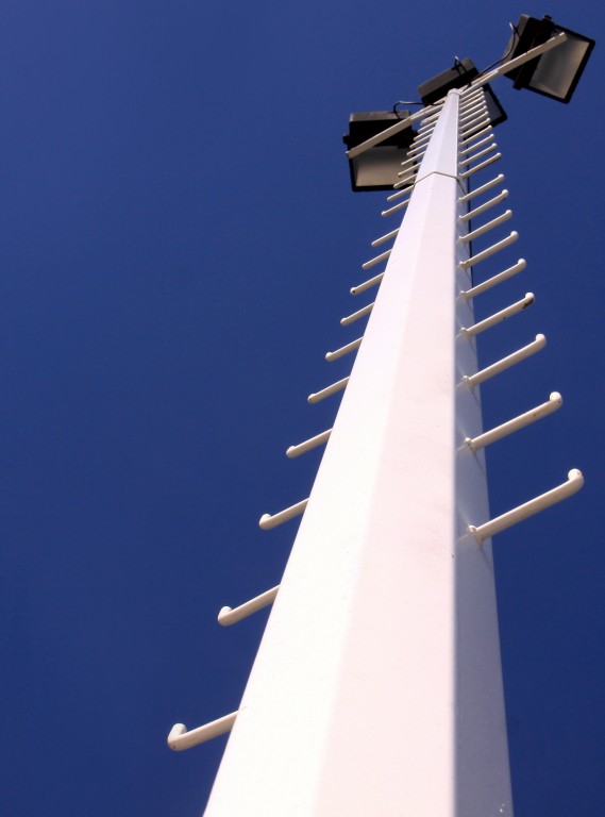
Q1. Estimate how far the metal rung at pixel (x=530, y=507) lies from the spot at pixel (x=273, y=692) in the physical scene. Round it. Answer in a sentence.
A1. It comes to 0.5 m.

Q2. Calculate the distance from the spot at pixel (x=443, y=485) to the spot at pixel (x=369, y=560). Round it. Tell me briefly.
A2. Around 0.2 m.

Q3. How much distance separates the camera from the metal rung at pixel (x=530, y=507)? Round it. Answer in a sentence.
A3. That's 1.9 m.

Q4. What is the distance between the camera and the spot at pixel (x=369, y=560)? Round it. Tell me briefly.
A4. About 1.7 m from the camera.

Q5. Out of the spot at pixel (x=362, y=504) and the spot at pixel (x=273, y=692), which one is the farther away? Answer in a sentence.
A5. The spot at pixel (x=362, y=504), it's more distant.

Q6. From the camera, how far is the spot at pixel (x=443, y=485)? Round it. Answer in a sentence.
A6. It's roughly 1.9 m from the lens.

